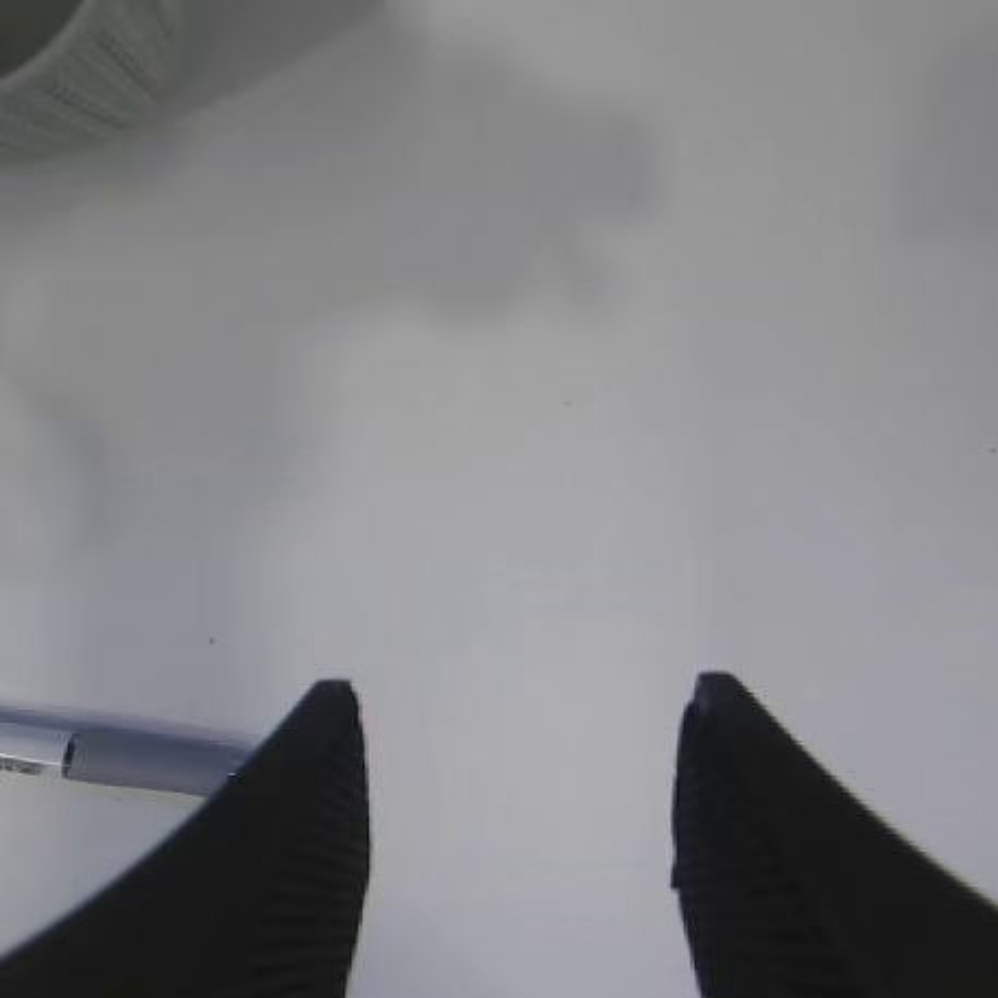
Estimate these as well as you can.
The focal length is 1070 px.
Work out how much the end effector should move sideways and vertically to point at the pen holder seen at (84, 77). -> left by 75 mm, up by 59 mm
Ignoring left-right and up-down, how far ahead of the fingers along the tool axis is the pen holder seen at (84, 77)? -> 106 mm
